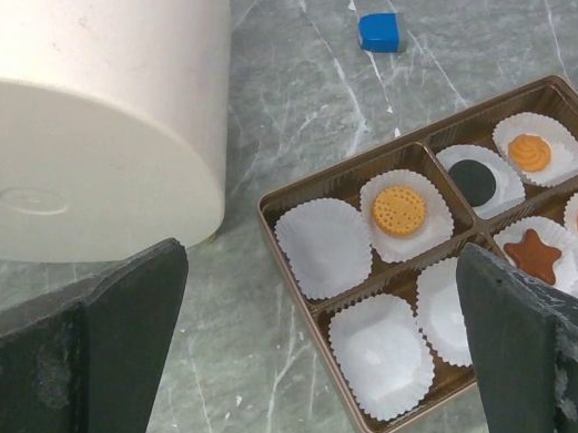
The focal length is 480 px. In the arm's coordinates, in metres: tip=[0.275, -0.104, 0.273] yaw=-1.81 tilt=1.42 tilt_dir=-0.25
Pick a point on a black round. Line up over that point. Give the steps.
Black round: at (473, 177)
Where the gripper would land: (309, 382)
Error right in the picture ≈ 0.147 m
Error up in the picture ≈ 0.181 m
Picture right, in the arm's axes = (cos(yaw), sin(yaw)) = (cos(-1.81), sin(-1.81)) = (-0.237, -0.972)
Picture up, in the arm's axes = (-sin(yaw), cos(yaw)) = (0.972, -0.237)
Move = error right × picture right + error up × picture up = 0.147 × (-0.237, -0.972) + 0.181 × (0.972, -0.237) = (0.141, -0.186) m
Goal = tip + move = (0.275, -0.104) + (0.141, -0.186) = (0.416, -0.290) m
Length of the move = √(0.141² + (-0.186)²) = 0.233 m
Lined up to begin with (within 0.02 m)? 0.233 ≥ 0.02, so no
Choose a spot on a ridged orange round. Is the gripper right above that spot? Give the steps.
Ridged orange round: at (531, 153)
Where the gripper would land: (309, 382)
Error right in the picture ≈ 0.207 m
Error up in the picture ≈ 0.209 m
Picture right, in the arm's axes = (cos(yaw), sin(yaw)) = (cos(-1.81), sin(-1.81)) = (-0.237, -0.972)
Picture up, in the arm's axes = (-sin(yaw), cos(yaw)) = (0.972, -0.237)
Move = error right × picture right + error up × picture up = 0.207 × (-0.237, -0.972) + 0.209 × (0.972, -0.237) = (0.154, -0.251) m
Goal = tip + move = (0.275, -0.104) + (0.154, -0.251) = (0.429, -0.355) m
Length of the move = √(0.154² + (-0.251)²) = 0.294 m
Lined up (within 0.02 m)? 0.294 ≥ 0.02, so no
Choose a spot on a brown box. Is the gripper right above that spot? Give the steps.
Brown box: at (547, 98)
Where the gripper would land: (309, 382)
Error right in the picture ≈ 0.224 m
Error up in the picture ≈ 0.260 m
Picture right, in the arm's axes = (cos(yaw), sin(yaw)) = (cos(-1.81), sin(-1.81)) = (-0.237, -0.972)
Picture up, in the arm's axes = (-sin(yaw), cos(yaw)) = (0.972, -0.237)
Move = error right × picture right + error up × picture up = 0.224 × (-0.237, -0.972) + 0.260 × (0.972, -0.237) = (0.200, -0.279) m
Goal = tip + move = (0.275, -0.104) + (0.200, -0.279) = (0.475, -0.383) m
Length of the move = √(0.200² + (-0.279)²) = 0.343 m
Lined up (within 0.02 m)? 0.343 ≥ 0.02, so no
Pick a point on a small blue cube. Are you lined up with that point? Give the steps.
Small blue cube: at (377, 28)
Where the gripper would land: (309, 382)
Error right in the picture ≈ 0.060 m
Error up in the picture ≈ 0.362 m
Picture right, in the arm's axes = (cos(yaw), sin(yaw)) = (cos(-1.81), sin(-1.81)) = (-0.237, -0.972)
Picture up, in the arm's axes = (-sin(yaw), cos(yaw)) = (0.972, -0.237)
Move = error right × picture right + error up × picture up = 0.060 × (-0.237, -0.972) + 0.362 × (0.972, -0.237) = (0.338, -0.144) m
Goal = tip + move = (0.275, -0.104) + (0.338, -0.144) = (0.613, -0.248) m
Length of the move = √(0.338² + (-0.144)²) = 0.367 m
Lined up (within 0.02 m)? 0.367 ≥ 0.02, so no
